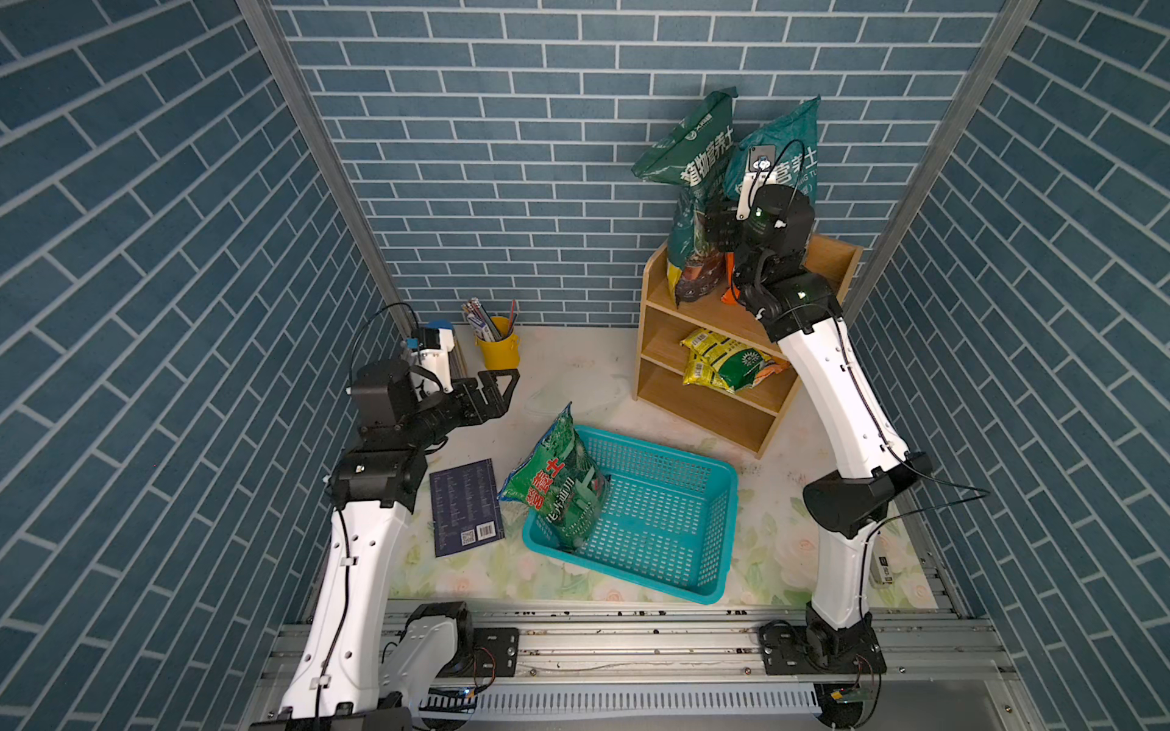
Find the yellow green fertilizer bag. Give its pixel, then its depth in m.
(713, 359), 0.886 m
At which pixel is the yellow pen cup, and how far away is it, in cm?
(499, 356), 111.0 cm
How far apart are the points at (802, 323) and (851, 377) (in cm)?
8.2
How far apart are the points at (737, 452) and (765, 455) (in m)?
0.06
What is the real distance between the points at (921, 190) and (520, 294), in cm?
93.2
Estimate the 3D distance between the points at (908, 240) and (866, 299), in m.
0.18
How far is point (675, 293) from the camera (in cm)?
78.9
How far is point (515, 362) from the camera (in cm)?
114.9
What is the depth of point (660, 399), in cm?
107.4
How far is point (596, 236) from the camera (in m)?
1.03
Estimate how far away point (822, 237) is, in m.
0.85
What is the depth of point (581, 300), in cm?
118.4
